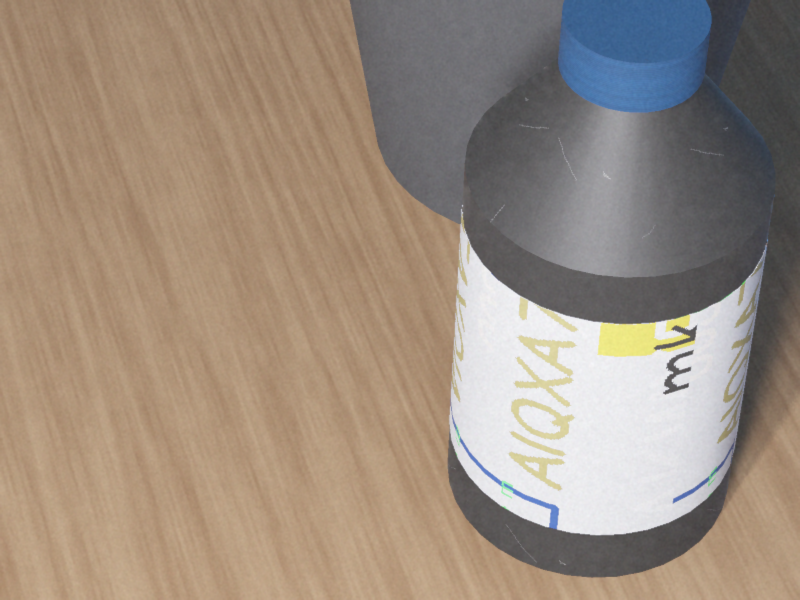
The bottle near (607, 296) sits sixty-one centimetres from the camera.
The distance between the camera and pixel (711, 455) comes out to sixty-six centimetres.
A straight line from pixel (711, 455) to the bottle near (607, 296) would be seven centimetres long.
Comparing pixel (523, 479) and pixel (338, 12), the smaller distance from the camera belongs to pixel (523, 479).
Along the camera's viewing axis, pixel (397, 20) is seventy centimetres out.
